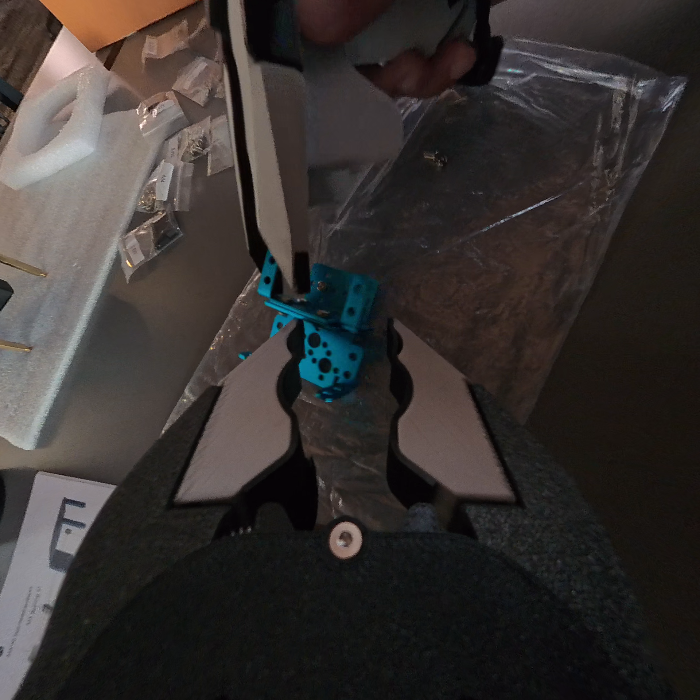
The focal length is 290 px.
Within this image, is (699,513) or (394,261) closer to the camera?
(699,513)

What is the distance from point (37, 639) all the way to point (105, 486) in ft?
0.296

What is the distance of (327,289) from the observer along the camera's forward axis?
0.146m

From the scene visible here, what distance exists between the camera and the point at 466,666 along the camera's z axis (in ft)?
0.127

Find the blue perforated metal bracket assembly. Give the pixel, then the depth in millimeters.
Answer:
(327,333), 145 millimeters

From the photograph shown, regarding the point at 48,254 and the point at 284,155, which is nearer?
the point at 284,155

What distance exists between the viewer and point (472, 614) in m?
0.043

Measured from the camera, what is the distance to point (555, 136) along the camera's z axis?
15.4 centimetres

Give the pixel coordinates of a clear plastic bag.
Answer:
[492,234]

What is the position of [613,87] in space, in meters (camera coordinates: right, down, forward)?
(0.135, -0.134, 0.150)

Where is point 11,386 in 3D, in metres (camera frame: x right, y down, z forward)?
(-0.274, 0.029, 0.238)

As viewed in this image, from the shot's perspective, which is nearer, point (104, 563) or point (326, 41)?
point (104, 563)

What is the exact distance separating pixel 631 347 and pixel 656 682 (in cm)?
12.0

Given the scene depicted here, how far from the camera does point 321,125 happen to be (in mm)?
102

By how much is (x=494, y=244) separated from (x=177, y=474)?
16.3 centimetres

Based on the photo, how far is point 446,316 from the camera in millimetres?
149

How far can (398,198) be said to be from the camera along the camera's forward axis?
175 mm

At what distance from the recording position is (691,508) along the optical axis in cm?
10.5

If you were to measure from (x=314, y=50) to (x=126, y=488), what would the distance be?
13.9 cm
